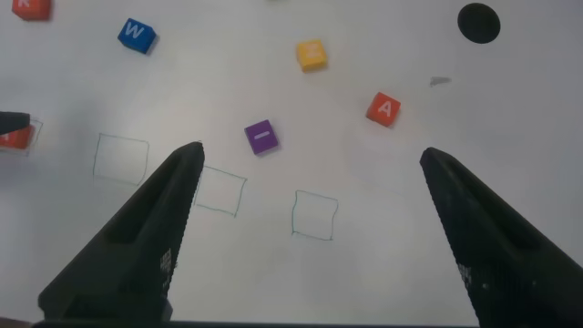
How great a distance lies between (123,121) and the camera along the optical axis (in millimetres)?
340

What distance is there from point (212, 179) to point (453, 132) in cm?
29.9

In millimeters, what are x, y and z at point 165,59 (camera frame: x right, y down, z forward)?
(-149, -129, 354)

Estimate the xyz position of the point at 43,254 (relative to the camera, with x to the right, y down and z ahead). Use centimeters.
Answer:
(-26.3, 9.4, 31.3)

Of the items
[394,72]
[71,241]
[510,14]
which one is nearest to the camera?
[71,241]

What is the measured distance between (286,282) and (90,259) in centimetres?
28.0

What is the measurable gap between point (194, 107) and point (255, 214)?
0.14 metres

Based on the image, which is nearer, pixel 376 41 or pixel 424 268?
pixel 424 268

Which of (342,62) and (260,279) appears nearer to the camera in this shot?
(260,279)

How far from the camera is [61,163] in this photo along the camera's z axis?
328 mm

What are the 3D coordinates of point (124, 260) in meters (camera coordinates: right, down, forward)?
(-0.040, 0.022, 0.071)

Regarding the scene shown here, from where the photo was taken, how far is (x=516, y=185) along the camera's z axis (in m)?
0.36

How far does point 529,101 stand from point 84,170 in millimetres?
552

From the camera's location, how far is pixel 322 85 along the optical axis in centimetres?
36.4

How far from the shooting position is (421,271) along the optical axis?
0.34 metres

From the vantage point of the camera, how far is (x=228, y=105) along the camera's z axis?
351mm

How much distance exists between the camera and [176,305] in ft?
1.03

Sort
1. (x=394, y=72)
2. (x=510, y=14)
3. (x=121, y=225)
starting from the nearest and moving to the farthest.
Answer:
(x=121, y=225) → (x=394, y=72) → (x=510, y=14)

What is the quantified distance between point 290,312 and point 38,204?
29.9cm

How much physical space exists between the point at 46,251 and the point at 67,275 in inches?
12.98

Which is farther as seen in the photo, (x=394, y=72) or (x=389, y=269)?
(x=394, y=72)

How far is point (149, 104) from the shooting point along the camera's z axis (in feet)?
1.13

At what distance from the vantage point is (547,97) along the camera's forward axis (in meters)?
0.38
